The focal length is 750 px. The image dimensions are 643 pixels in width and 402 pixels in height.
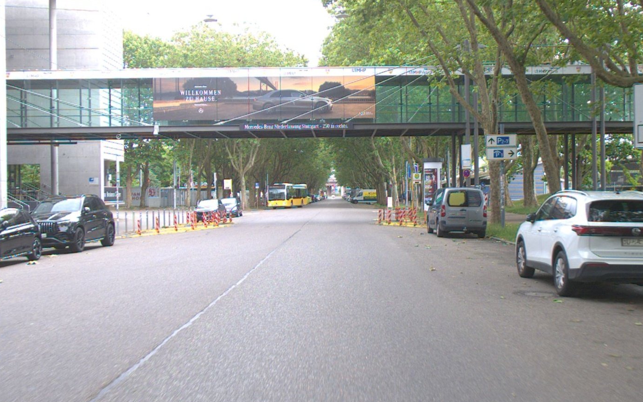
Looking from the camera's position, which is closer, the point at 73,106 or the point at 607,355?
the point at 607,355

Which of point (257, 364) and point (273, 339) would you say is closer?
point (257, 364)

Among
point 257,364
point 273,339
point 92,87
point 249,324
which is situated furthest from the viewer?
point 92,87

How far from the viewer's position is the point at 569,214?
37.7 ft

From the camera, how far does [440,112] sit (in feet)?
132

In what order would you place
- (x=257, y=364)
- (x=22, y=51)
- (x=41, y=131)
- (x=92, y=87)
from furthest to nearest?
1. (x=22, y=51)
2. (x=92, y=87)
3. (x=41, y=131)
4. (x=257, y=364)

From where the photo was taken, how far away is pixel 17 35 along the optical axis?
49770 millimetres

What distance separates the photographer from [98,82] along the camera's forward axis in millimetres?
43750

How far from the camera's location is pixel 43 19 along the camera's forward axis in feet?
163

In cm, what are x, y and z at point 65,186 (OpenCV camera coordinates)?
(-1670, -90, 4972)

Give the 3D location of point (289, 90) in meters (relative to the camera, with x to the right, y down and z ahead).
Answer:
(-1.69, -5.71, 40.50)

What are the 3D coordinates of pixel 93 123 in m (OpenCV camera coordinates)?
(-14.95, -4.89, 49.82)

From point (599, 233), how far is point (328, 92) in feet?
99.6

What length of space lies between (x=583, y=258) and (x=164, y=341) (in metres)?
6.43

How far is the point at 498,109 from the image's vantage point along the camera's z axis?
3518 cm

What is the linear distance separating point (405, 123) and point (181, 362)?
3369 centimetres

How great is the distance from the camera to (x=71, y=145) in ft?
163

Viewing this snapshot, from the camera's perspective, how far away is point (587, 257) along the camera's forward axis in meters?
11.0

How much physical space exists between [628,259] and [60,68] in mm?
45250

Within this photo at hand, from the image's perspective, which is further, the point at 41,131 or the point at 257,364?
the point at 41,131

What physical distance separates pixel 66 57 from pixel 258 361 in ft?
153

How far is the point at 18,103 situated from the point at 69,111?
253cm

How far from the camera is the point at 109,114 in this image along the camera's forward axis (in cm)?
4038
